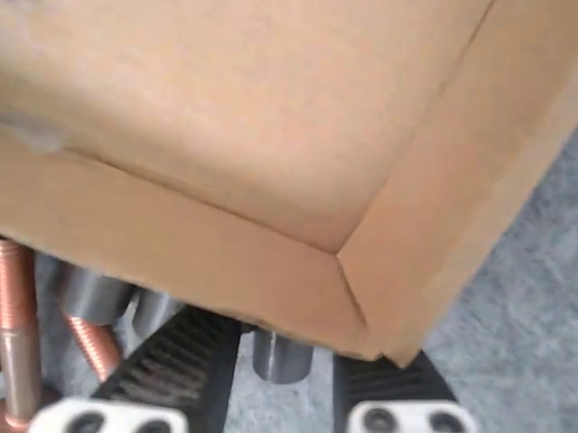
Estimate the camera's range to the sleeve at [282, 362]. (Unit: meters) 0.115 m
Give me the depth of the surface at [401, 67]. (Unit: meters) 0.096 m
By what amount is the surface at [22, 51] deeper than the surface at [53, 234] (meters)? 0.022 m
Tell me if the surface at [218, 170] is beyond 0.24 m from the camera. no
Taking depth into account, what's the distance between the sleeve at [282, 362] and the surface at [401, 67] (meters)? 0.084 m
Length of the straight line joining the surface at [218, 170] and the surface at [150, 396] (meters)? 0.054 m
So how far away from us is the surface at [340, 342] in this picture (meters)? 0.082 m
Can you estimate how far the surface at [276, 31] is from the surface at [53, 234] (meters)? 0.063 m
